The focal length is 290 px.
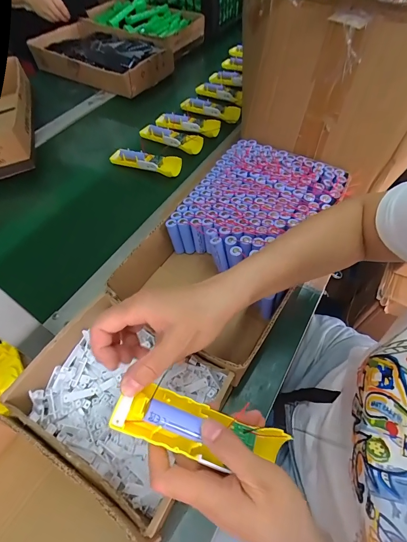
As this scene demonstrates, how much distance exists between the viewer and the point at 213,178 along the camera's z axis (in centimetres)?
51.9

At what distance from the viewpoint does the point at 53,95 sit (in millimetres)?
883

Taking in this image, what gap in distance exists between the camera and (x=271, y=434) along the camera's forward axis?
0.887 feet

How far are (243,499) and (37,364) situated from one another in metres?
0.269

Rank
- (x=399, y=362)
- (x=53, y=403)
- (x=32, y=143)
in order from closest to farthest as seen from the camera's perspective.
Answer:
1. (x=399, y=362)
2. (x=53, y=403)
3. (x=32, y=143)

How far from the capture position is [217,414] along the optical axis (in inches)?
10.38

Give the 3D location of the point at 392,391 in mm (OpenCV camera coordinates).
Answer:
(148, 95, 230)

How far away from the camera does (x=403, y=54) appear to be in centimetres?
38.0

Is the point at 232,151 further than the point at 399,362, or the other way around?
the point at 232,151

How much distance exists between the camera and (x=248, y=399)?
38.8 centimetres

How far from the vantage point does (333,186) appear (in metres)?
0.490

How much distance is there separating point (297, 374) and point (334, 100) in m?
0.474

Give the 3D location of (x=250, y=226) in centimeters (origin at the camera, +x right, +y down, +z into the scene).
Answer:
(7.2, -7.0, 45.4)

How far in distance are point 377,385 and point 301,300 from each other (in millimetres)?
223

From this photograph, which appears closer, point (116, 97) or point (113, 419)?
point (113, 419)

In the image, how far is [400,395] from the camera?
224 mm

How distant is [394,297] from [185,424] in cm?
65.6

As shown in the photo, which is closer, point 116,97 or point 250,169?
point 250,169

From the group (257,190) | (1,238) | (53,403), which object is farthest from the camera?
(1,238)

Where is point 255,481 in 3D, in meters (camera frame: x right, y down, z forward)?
(0.038, 0.156, 0.217)

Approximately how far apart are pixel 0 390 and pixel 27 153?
1.569 feet

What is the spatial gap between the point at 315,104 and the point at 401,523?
1.711ft

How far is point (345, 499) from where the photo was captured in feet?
0.874
